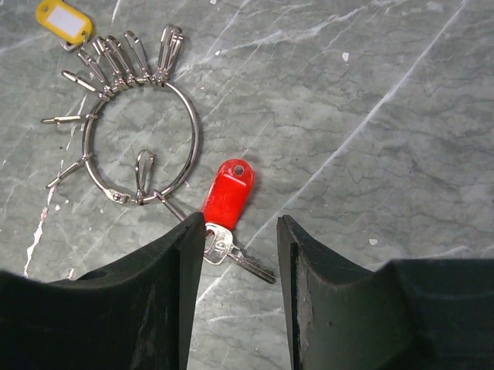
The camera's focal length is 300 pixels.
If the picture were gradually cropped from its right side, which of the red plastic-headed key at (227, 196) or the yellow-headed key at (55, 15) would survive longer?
the yellow-headed key
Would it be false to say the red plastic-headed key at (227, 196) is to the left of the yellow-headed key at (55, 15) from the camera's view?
yes
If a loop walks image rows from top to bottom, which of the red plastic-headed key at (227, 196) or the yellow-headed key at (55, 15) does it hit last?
the red plastic-headed key
